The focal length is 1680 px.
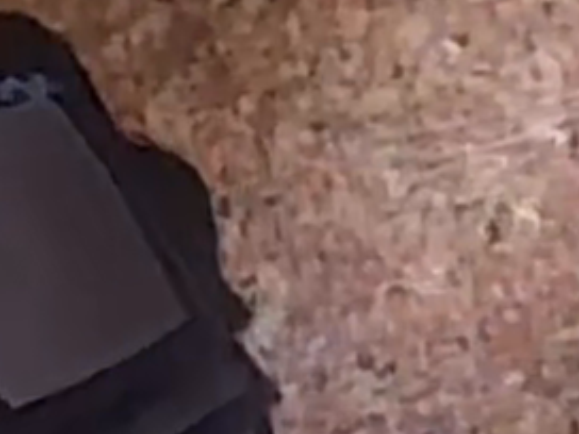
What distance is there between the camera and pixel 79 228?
326 mm

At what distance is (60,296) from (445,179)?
0.292 ft

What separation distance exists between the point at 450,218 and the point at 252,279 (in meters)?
0.04

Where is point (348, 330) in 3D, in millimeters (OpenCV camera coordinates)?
(12, 24, 356)

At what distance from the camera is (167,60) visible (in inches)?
13.82

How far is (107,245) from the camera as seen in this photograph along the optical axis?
0.33 m

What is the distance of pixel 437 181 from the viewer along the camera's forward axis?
1.185 ft

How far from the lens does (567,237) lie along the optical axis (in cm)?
36.6

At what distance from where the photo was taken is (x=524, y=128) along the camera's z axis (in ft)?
1.20

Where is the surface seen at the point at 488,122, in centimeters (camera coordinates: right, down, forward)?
(4.2, -2.0, 36.4)

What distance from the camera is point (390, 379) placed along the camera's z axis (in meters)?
0.36

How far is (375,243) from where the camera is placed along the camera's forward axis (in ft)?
1.18

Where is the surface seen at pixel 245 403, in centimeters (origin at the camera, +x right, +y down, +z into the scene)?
(-0.9, 3.8, 34.0)

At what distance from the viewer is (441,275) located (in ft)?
1.18

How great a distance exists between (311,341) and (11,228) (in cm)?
7.0

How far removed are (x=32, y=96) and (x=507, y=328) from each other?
113 millimetres
